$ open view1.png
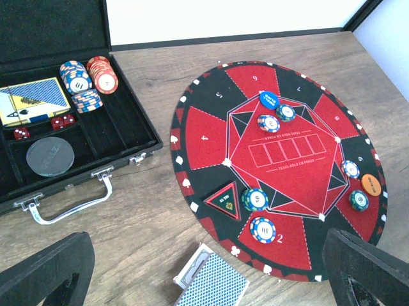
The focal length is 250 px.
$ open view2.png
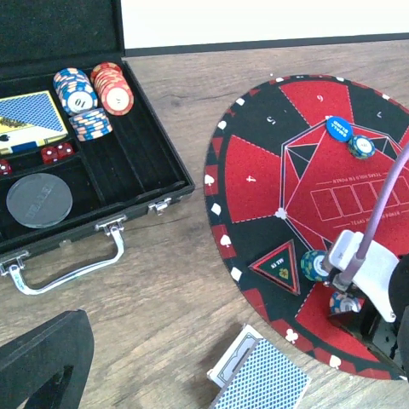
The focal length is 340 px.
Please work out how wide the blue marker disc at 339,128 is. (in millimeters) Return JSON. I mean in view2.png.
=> {"value_mm": 49}
